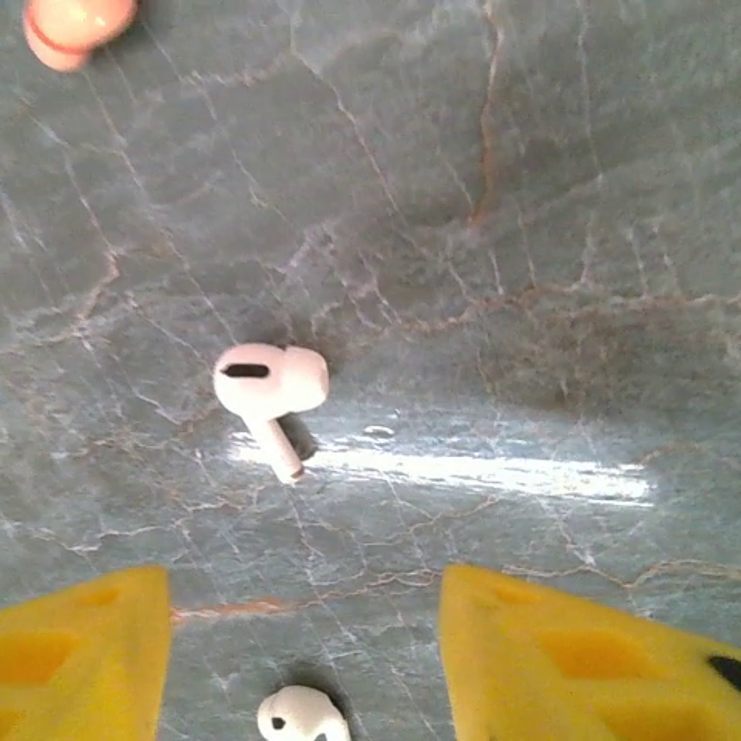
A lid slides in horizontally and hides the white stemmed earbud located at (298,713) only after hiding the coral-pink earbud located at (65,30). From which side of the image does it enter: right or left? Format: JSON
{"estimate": "left"}
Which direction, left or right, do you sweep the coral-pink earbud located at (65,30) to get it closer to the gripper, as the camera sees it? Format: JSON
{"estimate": "right"}
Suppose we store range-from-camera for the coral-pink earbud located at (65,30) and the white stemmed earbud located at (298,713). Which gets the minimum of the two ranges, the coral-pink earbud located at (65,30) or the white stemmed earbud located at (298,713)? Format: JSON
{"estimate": "the coral-pink earbud"}
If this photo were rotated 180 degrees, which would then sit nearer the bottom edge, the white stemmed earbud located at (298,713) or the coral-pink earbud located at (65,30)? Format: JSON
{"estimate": "the coral-pink earbud"}
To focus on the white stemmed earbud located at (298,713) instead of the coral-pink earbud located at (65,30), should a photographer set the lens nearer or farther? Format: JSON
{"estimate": "farther"}
